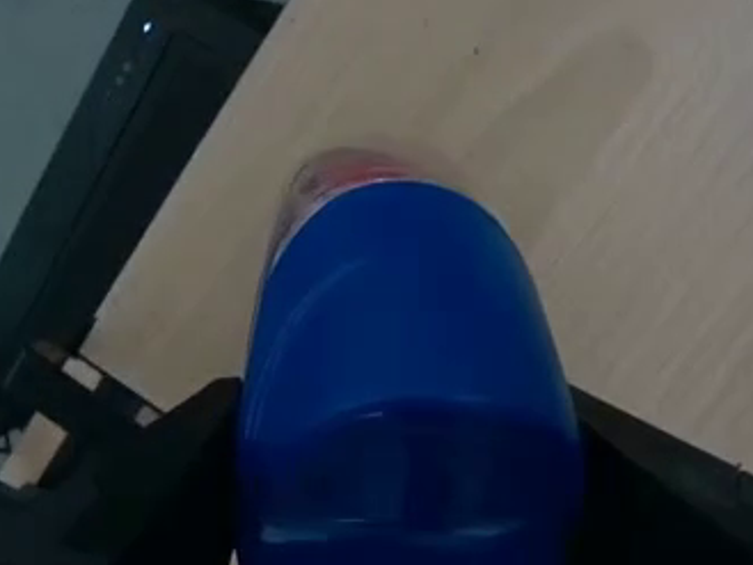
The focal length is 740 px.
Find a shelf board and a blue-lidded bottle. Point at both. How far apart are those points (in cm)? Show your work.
Shelf board: at (740, 147), depth ≈ 16.9 cm
Blue-lidded bottle: at (408, 422), depth ≈ 7.7 cm
Offset in the image plane ≈ 9.8 cm
Depth offset = 16.9 - 7.7 = 9.2 cm
Distance = √(offset in the image plane² + depth offset²) = √(9.8² + 9.2²) = 13.4 cm
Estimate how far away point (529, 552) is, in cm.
8.2
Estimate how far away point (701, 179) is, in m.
0.171
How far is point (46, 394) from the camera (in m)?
0.165
